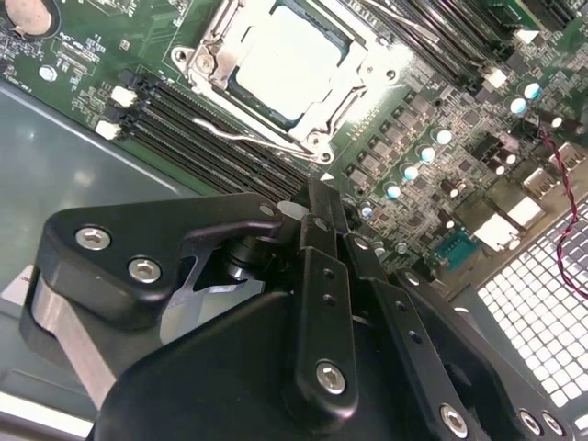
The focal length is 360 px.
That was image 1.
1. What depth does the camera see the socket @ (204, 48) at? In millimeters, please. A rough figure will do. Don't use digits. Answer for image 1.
one hundred eighty-one millimetres
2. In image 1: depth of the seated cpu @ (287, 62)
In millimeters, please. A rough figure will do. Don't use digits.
one hundred eighty-three millimetres
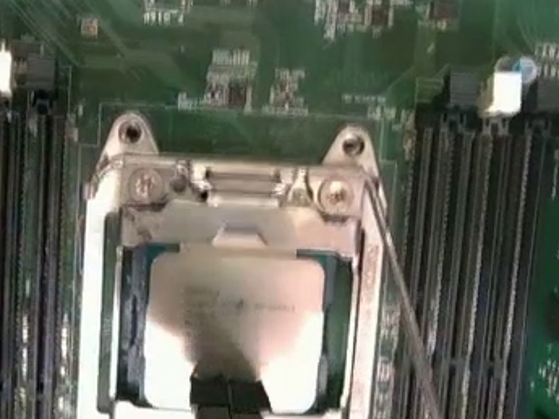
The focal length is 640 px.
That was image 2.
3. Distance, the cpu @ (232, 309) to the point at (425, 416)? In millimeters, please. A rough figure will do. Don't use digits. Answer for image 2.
sixty-one millimetres
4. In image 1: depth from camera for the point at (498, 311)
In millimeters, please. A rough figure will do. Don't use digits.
two hundred two millimetres
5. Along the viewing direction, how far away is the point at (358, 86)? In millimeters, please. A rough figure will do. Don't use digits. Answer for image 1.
one hundred ninety-five millimetres
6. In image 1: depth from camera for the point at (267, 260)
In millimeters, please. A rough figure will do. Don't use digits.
one hundred twelve millimetres
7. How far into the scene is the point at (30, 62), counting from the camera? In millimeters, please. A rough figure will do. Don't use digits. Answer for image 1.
one hundred eighty-six millimetres
